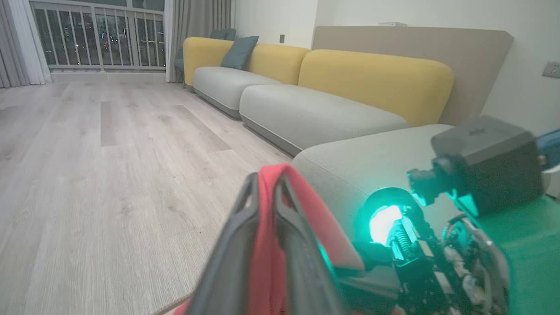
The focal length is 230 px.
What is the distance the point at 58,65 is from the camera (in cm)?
290.8

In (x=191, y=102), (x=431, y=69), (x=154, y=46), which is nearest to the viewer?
(x=431, y=69)

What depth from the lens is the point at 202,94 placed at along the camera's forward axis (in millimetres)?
2704

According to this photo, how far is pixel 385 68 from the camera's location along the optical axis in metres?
1.51

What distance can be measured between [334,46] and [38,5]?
3769 mm

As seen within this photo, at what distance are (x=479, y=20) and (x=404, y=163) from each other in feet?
5.64

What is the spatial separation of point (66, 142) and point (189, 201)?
1078mm

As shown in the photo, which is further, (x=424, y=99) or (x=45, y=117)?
(x=45, y=117)

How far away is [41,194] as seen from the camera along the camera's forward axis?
90.6 centimetres

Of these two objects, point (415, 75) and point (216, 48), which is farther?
point (216, 48)

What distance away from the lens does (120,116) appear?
1.90 metres

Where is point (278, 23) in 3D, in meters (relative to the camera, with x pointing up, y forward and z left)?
(1.755, 2.876, 0.020)

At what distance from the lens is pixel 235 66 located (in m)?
2.74

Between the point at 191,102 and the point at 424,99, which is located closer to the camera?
the point at 424,99

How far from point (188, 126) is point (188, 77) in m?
1.50

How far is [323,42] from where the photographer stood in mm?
2359

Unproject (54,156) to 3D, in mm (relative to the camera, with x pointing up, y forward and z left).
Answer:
(5, 1194, 1283)

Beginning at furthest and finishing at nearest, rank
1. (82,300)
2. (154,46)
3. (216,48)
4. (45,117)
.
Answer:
(154,46) → (216,48) → (45,117) → (82,300)

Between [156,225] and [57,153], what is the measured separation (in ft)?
3.11

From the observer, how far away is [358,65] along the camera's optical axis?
1662 mm

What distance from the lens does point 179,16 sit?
11.230 feet

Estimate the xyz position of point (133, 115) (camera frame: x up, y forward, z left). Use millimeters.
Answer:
(378, 1957, 1322)

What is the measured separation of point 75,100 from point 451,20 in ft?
11.53
